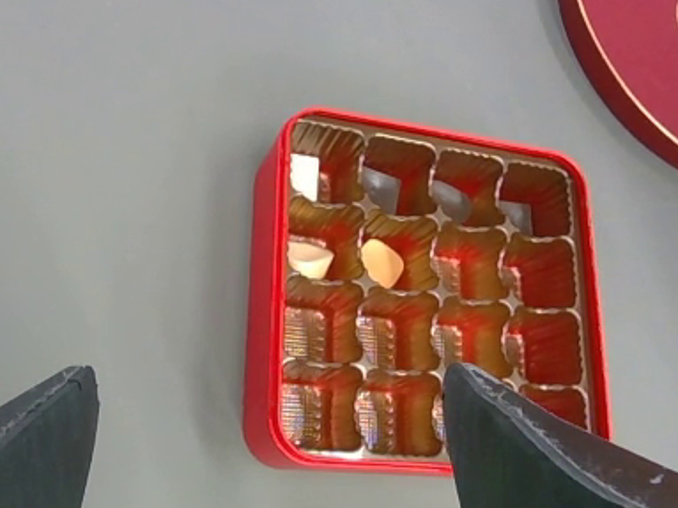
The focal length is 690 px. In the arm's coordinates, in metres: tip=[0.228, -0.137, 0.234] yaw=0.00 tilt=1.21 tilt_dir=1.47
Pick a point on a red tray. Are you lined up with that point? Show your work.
Red tray: pixel (493, 292)
Spot straight below the gripper: (158, 465)
Gap right in the image ≈ 0.180 m
Gap up in the image ≈ 0.098 m
Image right, in the arm's axes = (cos(yaw), sin(yaw)) = (cos(0.00), sin(0.00)) = (1.000, 0.000)
Image up, in the arm's axes = (-sin(yaw), cos(yaw)) = (0.000, 1.000)
Move = gap right × image right + gap up × image up = 0.180 × (1.000, 0.000) + 0.098 × (0.000, 1.000) = (0.180, 0.098) m
Goal = tip + move = (0.228, -0.137) + (0.180, 0.098) = (0.408, -0.039) m
Length of the move = √(0.180² + 0.098²) = 0.205 m
Lined up (within 0.02 m)? 0.205 ≥ 0.02, so no
